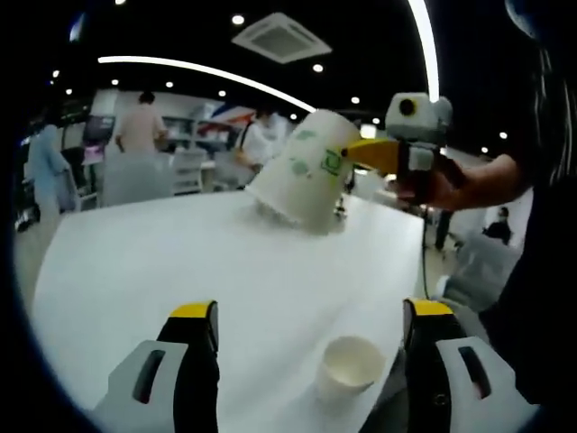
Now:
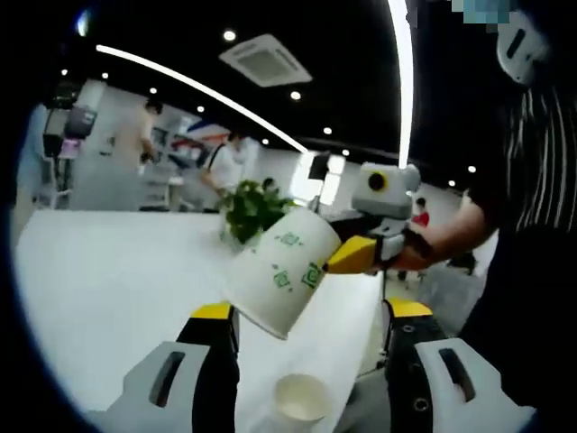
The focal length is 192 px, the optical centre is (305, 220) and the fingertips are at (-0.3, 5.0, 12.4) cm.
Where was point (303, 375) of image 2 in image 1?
[353, 337]
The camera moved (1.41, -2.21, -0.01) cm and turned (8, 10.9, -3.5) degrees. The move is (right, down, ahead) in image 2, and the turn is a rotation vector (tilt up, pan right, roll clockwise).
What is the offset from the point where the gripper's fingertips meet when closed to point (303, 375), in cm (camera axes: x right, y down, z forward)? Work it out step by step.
Match in image 1: (353, 337)
Lens distortion: too large to triangulate
Depth ≈ 18.2 cm
Right of the camera ≈ -0.3 cm
Down from the camera ≈ 19.4 cm
Offset = (right, down, depth) − fingertips = (-0.3, 19.4, 18.2) − (-0.3, 5.0, 12.4) = (0.0, 14.4, 5.8) cm
Would the fingertips close on that exact spot? no
